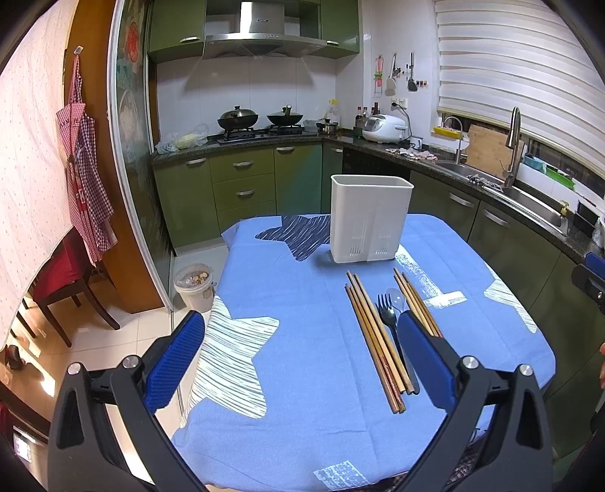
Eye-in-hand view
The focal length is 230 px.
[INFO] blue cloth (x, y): x=310, y=341
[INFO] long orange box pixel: not in frame
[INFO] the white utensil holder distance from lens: 0.39 m
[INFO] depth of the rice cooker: 1.36 m
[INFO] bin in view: yes
